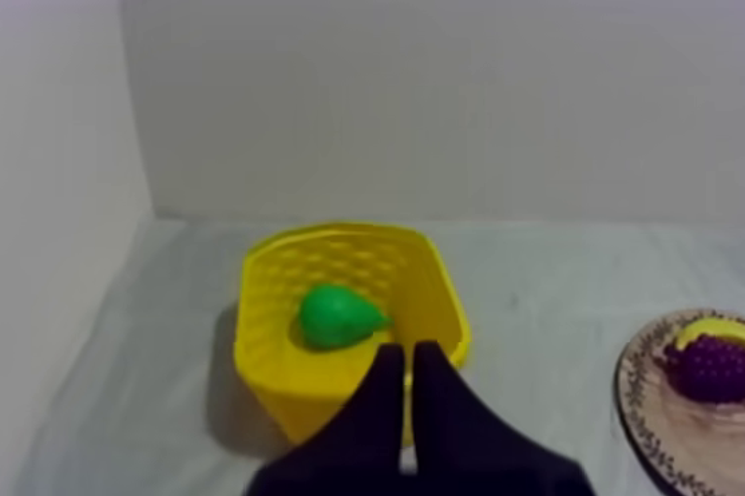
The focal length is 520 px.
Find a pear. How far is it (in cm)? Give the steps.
Pixel: (340, 316)
Opposite edges: (303, 331), (366, 299)
Span in pixels = sqrt((366 - 303)**2 + (331 - 299)**2) = 71 px
Real span ~ 7.6 cm
Depth = focal length * real span / span in pixels = 520 * 7.6 / 71 = 55.7 cm
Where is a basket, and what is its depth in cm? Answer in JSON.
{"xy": [377, 258], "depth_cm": 57.3}
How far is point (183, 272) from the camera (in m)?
0.661
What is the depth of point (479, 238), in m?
0.742
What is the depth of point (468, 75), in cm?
67.6
